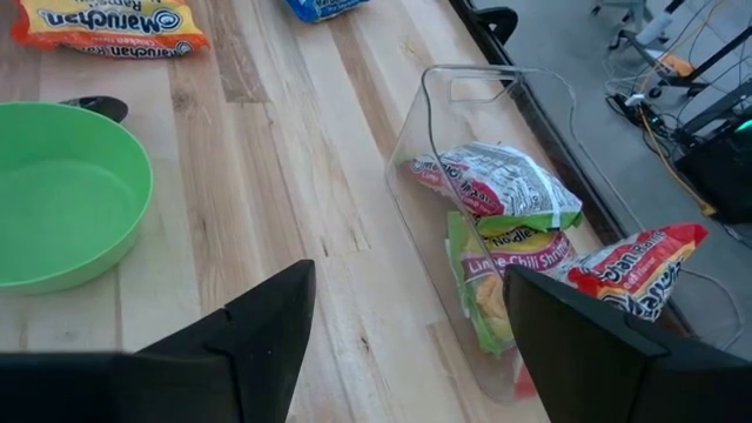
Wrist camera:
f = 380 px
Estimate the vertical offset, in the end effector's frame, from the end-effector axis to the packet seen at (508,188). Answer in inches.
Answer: Go 1.1 in down.
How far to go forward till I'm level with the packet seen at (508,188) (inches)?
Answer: Still 7.2 in.
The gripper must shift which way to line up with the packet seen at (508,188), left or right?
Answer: My answer: right.
